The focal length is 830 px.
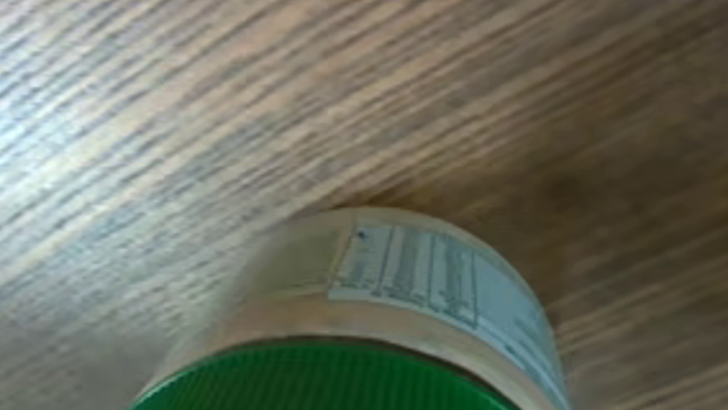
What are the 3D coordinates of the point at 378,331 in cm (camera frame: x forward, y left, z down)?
(9.7, -0.2, 1.5)

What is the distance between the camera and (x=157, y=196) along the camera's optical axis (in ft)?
0.52

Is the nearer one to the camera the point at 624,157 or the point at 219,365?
the point at 219,365

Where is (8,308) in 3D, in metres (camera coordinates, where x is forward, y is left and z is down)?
(0.168, 0.074, 0.021)

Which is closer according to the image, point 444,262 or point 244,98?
point 444,262

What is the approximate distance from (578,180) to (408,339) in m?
0.06

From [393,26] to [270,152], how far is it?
31 millimetres

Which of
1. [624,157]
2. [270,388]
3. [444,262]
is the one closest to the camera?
[270,388]

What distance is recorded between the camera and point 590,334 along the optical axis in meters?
0.16

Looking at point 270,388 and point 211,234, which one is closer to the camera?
point 270,388

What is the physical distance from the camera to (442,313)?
0.11 meters

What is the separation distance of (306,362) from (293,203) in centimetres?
6.8

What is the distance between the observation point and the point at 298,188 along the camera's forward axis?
0.15m

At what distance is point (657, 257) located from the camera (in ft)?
0.49

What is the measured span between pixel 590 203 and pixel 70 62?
0.10 m

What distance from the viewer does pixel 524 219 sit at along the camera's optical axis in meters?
0.15

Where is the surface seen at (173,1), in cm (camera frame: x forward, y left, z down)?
(14.8, 3.3, -3.5)

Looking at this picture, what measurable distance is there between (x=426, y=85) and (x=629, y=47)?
0.03 m

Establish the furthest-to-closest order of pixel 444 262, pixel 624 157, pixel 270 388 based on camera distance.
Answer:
pixel 624 157, pixel 444 262, pixel 270 388

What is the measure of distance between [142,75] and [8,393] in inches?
3.03

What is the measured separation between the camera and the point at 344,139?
151mm

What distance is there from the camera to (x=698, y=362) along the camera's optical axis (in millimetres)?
155

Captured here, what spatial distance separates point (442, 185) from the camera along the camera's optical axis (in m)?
0.15
